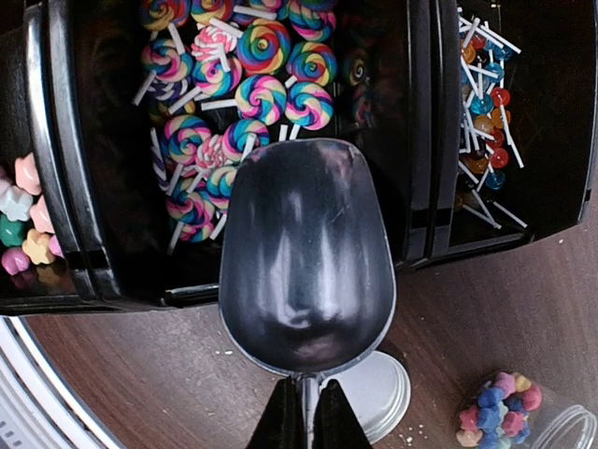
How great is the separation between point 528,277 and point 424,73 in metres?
0.234

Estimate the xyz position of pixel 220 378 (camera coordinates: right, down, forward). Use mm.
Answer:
(-55, 103, 187)

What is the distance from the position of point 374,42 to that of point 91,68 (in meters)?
0.097

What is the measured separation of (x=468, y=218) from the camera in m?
0.174

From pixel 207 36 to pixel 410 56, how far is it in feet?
0.300

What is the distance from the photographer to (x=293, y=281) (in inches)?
3.79

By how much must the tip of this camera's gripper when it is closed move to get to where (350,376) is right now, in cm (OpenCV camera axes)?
(3.1, 5.1, 10.7)

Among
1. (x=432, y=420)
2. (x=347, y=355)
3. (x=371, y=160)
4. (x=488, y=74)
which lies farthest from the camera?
(x=432, y=420)

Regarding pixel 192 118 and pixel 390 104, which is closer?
pixel 390 104

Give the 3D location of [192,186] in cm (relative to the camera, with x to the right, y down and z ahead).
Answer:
(-5.4, -1.7, 14.8)

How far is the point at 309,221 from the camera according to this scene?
0.338ft

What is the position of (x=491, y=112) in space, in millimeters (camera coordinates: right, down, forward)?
(117, -68, 165)

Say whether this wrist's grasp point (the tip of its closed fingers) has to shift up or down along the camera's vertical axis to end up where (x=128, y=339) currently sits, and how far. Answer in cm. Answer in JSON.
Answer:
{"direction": "down", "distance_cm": 2.2}

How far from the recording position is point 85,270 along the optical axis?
0.290 ft

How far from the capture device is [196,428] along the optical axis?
0.184 m

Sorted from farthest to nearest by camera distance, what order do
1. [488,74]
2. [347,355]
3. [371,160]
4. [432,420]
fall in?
[432,420], [488,74], [371,160], [347,355]

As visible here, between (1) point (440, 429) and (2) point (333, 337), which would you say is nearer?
(2) point (333, 337)

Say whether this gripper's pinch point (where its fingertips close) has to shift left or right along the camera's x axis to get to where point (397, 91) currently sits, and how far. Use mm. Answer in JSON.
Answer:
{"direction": "right", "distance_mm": 29}

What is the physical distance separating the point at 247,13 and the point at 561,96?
175 mm

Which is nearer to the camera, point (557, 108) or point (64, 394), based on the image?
point (557, 108)

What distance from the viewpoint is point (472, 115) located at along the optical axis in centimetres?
16.3

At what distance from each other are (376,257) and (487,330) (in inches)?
7.45

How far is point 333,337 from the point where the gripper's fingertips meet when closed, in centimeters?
2.1

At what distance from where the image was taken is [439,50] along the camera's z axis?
0.082 metres

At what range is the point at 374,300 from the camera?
9.8 centimetres

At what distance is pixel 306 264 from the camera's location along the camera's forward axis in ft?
0.321

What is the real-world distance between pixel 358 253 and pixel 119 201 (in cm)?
8.5
